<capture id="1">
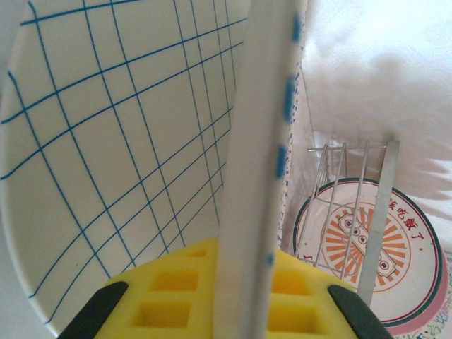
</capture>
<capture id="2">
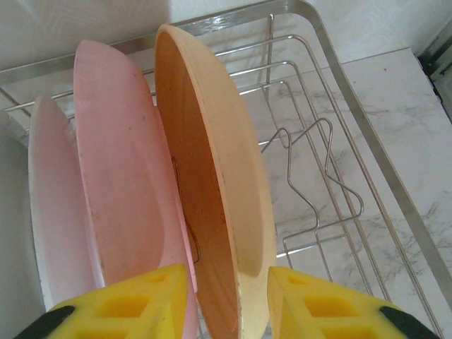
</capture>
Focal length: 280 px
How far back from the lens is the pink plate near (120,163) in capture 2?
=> Around 9 centimetres.
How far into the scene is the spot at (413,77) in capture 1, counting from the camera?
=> Around 27 centimetres.
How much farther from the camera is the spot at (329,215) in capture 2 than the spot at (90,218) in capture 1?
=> 17 centimetres.
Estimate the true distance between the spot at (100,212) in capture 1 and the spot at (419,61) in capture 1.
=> Around 29 centimetres.
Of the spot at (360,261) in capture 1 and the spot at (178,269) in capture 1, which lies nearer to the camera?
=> The spot at (178,269) in capture 1.
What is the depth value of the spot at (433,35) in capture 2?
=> Around 32 centimetres.
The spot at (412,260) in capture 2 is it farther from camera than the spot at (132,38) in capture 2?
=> Yes.
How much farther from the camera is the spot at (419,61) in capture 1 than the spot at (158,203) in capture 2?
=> 15 centimetres.
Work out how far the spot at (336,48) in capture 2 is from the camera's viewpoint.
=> Around 30 centimetres.
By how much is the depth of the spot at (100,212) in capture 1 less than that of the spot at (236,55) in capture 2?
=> 16 centimetres.
